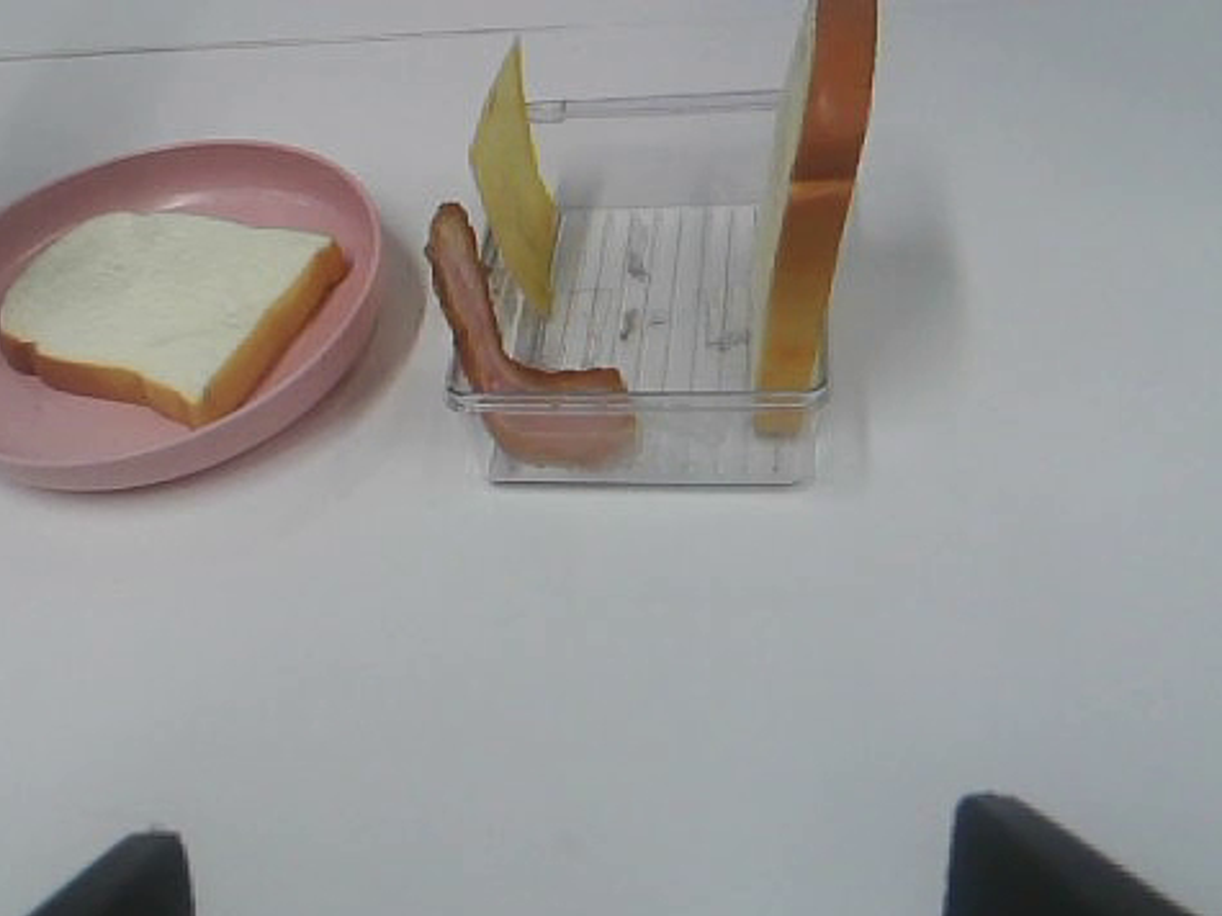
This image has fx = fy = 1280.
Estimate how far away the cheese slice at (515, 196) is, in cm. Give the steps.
Physical span ~ 9.2 cm
Endpoints: (491, 84), (542, 315)
Span in the image = sqrt((542 - 491)**2 + (315 - 84)**2) = 237 px
Distance = focal length * physical span / span in the image = 1280 * 9.2 / 237 = 49.7 cm
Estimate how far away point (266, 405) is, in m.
0.488
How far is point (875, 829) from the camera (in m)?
0.374
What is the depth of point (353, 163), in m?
0.637
